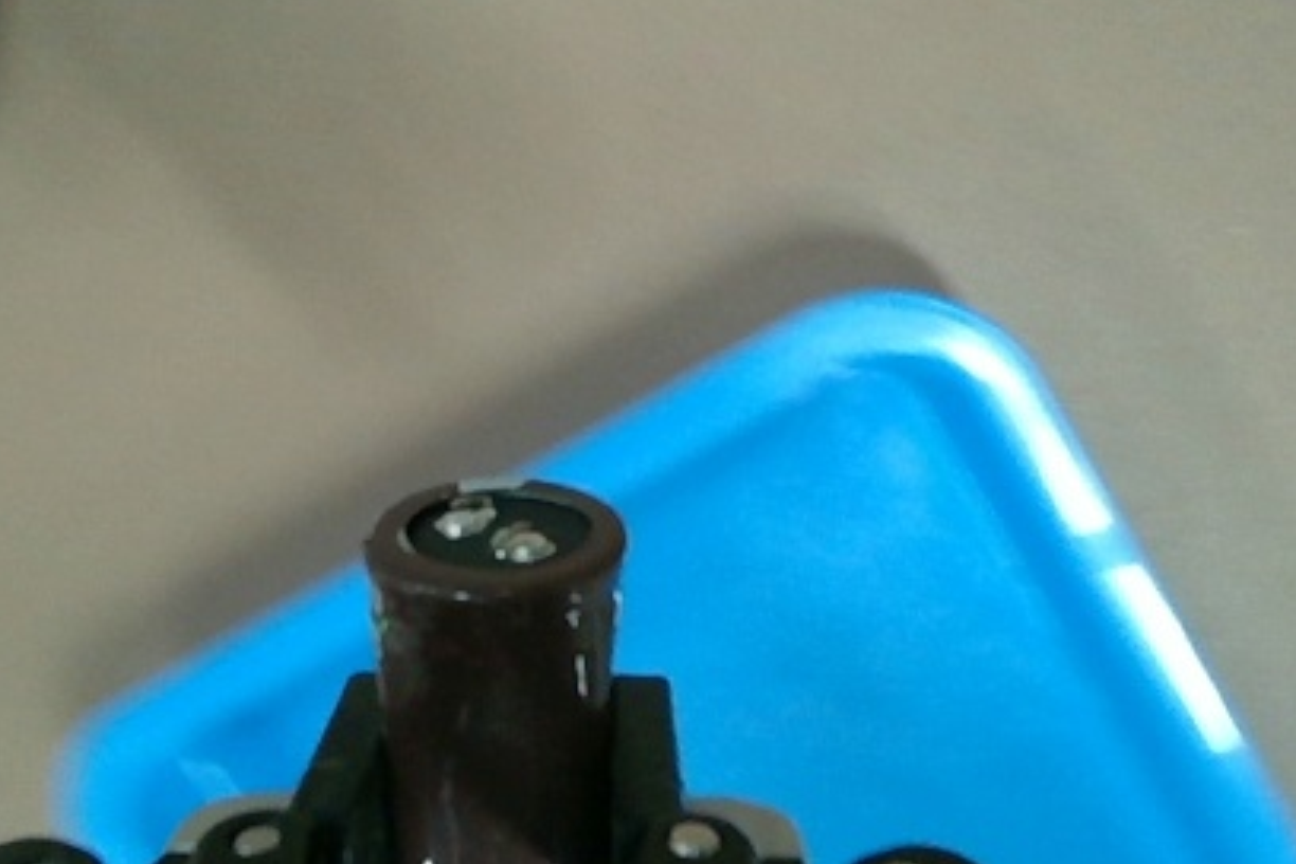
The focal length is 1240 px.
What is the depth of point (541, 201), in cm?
29.4
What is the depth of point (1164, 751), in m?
0.29
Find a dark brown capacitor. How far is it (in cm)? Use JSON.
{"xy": [497, 573], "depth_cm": 12.9}
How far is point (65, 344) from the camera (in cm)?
30.9
